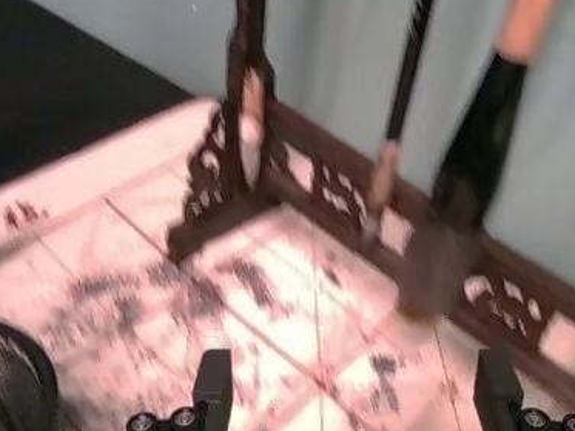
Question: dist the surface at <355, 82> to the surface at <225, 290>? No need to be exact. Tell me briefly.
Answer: 6 inches or so.

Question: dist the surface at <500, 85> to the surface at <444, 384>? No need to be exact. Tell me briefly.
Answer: 7 inches or so.

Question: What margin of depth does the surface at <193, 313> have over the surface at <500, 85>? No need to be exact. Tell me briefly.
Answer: Around 6 inches, I think.

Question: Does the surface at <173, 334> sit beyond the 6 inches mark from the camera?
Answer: Yes.

